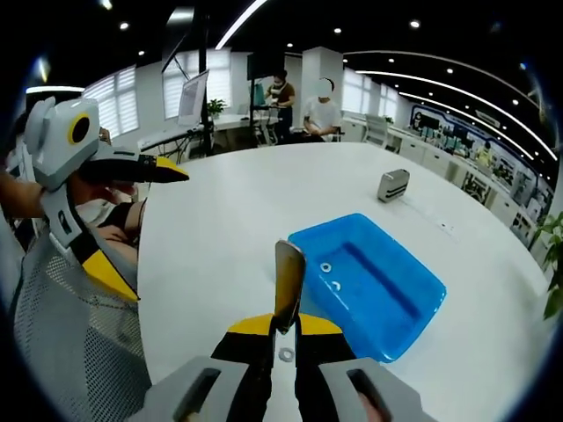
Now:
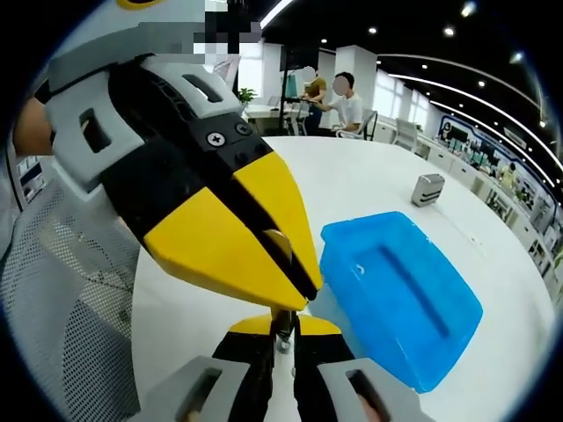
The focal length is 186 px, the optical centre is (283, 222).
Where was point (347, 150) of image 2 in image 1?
[314, 155]
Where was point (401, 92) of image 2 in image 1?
[369, 87]
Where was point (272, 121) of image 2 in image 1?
[242, 130]
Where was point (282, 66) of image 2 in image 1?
[249, 75]
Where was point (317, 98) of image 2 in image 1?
[286, 104]
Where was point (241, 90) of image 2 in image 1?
[211, 101]
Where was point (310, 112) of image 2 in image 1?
[279, 117]
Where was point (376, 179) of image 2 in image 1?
[342, 181]
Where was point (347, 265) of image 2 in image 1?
[310, 266]
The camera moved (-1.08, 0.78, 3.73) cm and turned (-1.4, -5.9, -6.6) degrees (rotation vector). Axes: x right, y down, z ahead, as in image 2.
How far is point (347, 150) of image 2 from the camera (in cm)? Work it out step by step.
Same point in image 1: (314, 155)
Lens distortion: too large to triangulate
Depth ≈ 59.0 cm
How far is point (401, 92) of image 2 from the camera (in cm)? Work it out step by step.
Same point in image 1: (369, 87)
Lens distortion: too large to triangulate
Depth ≈ 334.5 cm
